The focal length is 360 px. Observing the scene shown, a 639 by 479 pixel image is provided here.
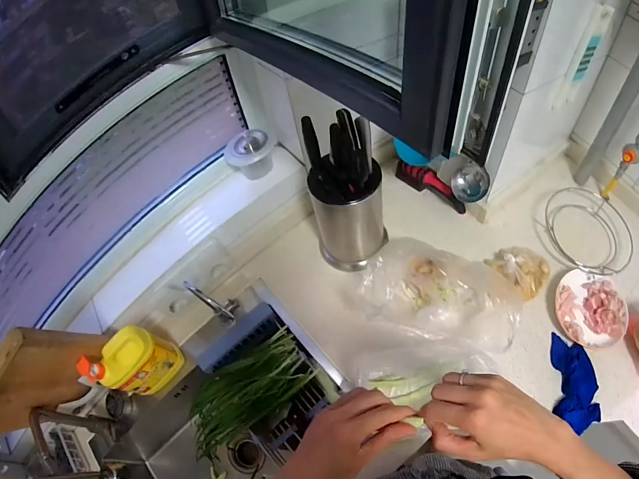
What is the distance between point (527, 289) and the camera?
2.212 feet

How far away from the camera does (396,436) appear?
0.293 m

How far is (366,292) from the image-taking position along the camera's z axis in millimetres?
590

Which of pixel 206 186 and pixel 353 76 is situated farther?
pixel 206 186

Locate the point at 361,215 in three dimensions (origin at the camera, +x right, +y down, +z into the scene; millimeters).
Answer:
(82, -47, 703)

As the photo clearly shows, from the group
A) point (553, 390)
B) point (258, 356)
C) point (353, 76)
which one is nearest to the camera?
point (353, 76)

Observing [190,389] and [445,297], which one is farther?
[190,389]

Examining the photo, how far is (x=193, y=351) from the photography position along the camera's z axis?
2.604 ft

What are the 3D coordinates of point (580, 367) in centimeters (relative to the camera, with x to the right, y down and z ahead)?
(52.4, 25.4, 55.5)

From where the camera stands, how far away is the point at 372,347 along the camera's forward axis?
2.266ft

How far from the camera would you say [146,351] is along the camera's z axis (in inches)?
24.24

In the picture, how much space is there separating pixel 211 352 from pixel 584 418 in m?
0.836

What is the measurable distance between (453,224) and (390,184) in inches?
8.06

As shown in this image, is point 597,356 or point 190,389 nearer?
point 597,356

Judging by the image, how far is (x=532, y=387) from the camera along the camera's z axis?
0.588 meters

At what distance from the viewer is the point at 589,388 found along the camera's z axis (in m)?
0.536

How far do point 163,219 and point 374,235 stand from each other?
0.487 meters

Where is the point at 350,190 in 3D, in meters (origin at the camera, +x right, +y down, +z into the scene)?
(0.052, -0.085, 0.624)

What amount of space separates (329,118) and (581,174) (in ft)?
2.491

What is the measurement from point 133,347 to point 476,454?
608mm

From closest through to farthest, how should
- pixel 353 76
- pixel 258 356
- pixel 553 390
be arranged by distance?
pixel 353 76
pixel 553 390
pixel 258 356

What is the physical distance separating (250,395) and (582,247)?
88.0cm

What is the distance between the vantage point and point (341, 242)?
29.68 inches
